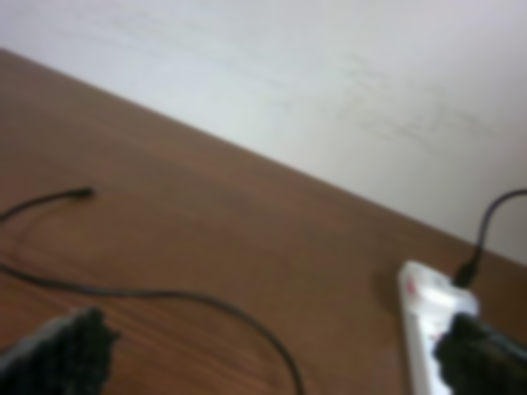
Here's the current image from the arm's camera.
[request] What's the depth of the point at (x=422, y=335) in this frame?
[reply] About 334 mm
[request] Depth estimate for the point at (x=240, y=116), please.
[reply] About 615 mm
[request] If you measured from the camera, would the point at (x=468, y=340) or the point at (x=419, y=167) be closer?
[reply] The point at (x=468, y=340)
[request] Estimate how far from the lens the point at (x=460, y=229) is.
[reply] About 611 mm
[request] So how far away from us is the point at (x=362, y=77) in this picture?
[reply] About 545 mm
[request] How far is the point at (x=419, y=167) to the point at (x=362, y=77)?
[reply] About 176 mm
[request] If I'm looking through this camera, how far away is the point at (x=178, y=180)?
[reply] About 477 mm
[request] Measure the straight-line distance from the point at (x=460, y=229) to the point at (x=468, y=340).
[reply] About 609 mm
